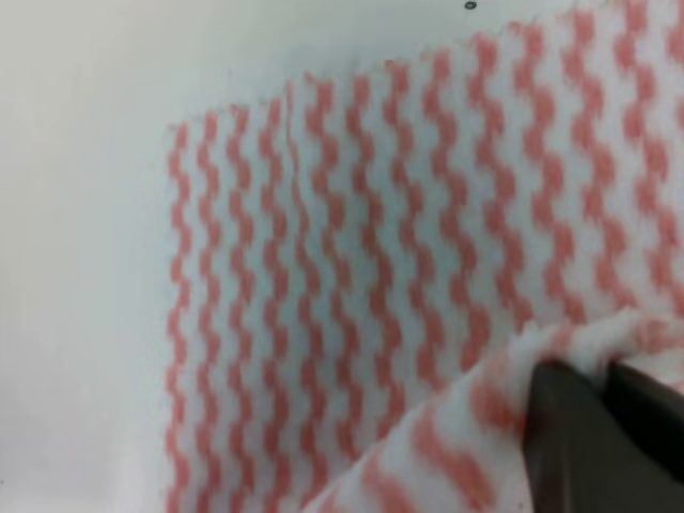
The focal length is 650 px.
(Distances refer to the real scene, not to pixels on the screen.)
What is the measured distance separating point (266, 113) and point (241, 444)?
121mm

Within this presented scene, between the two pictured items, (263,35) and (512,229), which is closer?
(512,229)

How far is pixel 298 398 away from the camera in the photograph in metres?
0.21

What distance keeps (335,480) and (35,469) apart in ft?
0.44

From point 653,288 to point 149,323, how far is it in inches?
6.82

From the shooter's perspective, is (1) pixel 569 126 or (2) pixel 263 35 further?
(2) pixel 263 35

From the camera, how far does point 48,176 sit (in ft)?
0.96

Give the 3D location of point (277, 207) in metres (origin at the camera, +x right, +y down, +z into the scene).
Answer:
(-0.019, -0.024, 0.233)

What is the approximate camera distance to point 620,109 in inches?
7.50

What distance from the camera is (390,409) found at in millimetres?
201

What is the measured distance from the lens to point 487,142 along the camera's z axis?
206 mm

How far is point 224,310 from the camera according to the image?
0.769 feet

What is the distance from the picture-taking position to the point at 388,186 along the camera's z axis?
21.7cm

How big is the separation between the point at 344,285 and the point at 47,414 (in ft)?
0.46

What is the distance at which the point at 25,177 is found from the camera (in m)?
0.30

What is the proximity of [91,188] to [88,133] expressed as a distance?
26 mm

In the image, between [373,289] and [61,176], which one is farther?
[61,176]

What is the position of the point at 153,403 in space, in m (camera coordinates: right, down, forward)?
(-0.066, 0.047, 0.242)

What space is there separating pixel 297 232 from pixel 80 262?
0.10m

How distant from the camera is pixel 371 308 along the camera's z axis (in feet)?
0.69

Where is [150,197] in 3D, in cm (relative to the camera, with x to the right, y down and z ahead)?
(-7.3, -3.1, 26.2)
